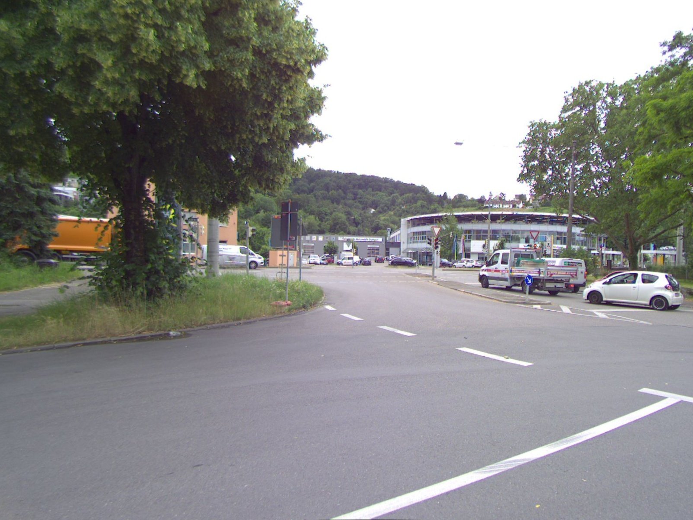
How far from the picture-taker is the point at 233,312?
11.2 meters

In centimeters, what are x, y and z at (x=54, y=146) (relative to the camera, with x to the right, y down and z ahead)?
(-770, -288, 1173)

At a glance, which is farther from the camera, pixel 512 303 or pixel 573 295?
pixel 573 295

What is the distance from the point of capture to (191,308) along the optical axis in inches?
410

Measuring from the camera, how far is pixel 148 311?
1009 centimetres

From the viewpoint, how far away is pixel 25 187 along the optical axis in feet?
70.2

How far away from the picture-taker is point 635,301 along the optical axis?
16.9m

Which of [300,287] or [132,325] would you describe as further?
[300,287]

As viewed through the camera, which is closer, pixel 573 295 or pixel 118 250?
pixel 118 250

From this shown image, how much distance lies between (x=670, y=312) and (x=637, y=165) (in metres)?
12.0

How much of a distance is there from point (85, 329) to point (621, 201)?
36.9m

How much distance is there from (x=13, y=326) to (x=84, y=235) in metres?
22.3

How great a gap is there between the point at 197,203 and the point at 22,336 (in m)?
8.17

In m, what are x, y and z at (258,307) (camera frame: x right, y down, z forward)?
(-2.48, 1.29, 12.26)

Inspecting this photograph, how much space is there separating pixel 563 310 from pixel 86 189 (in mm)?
13557

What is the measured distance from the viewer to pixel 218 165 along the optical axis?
41.9 feet

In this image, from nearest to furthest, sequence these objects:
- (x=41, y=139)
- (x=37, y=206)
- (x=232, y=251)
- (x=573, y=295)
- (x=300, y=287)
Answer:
1. (x=41, y=139)
2. (x=300, y=287)
3. (x=573, y=295)
4. (x=37, y=206)
5. (x=232, y=251)

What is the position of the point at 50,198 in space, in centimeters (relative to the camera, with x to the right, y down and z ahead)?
(-1547, -307, 2323)

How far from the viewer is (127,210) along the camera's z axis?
1088 cm

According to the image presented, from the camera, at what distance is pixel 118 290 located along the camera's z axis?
10.3 m

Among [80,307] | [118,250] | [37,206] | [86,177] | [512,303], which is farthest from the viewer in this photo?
[37,206]

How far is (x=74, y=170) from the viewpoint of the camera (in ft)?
37.4

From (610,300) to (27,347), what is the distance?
1927 centimetres
